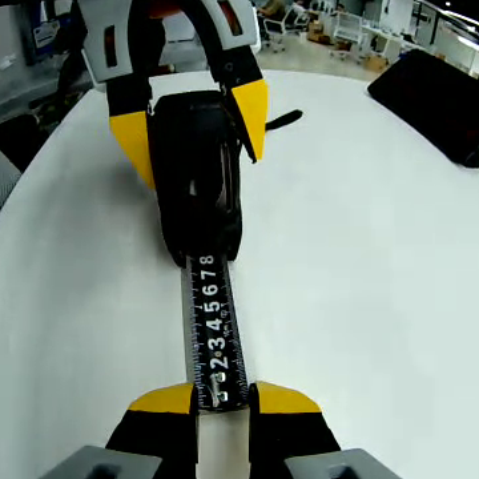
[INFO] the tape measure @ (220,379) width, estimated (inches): 0.9
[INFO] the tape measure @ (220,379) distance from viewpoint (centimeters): 11.6
